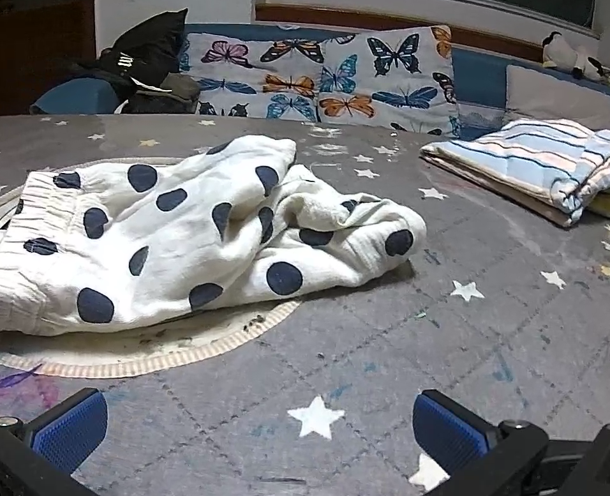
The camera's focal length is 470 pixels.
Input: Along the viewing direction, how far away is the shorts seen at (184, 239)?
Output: By my estimate, the shorts seen at (184, 239) are 24.9 cm from the camera.
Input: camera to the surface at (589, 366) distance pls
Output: By my estimate, the surface at (589, 366) is 24.9 cm from the camera.
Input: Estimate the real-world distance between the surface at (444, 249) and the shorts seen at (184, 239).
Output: The vector from the surface at (444, 249) to the shorts seen at (184, 239) has a length of 20.3 cm.
